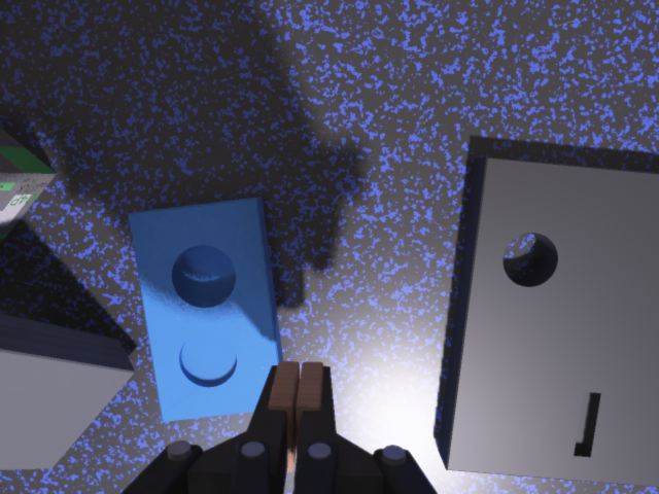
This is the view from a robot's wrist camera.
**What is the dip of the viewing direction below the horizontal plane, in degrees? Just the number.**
83

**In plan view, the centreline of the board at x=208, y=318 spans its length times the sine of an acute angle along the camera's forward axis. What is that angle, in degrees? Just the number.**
83

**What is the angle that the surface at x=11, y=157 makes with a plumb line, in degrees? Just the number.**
0

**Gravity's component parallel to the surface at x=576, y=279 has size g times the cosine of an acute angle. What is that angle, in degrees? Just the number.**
90

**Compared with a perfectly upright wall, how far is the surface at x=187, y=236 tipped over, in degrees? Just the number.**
90

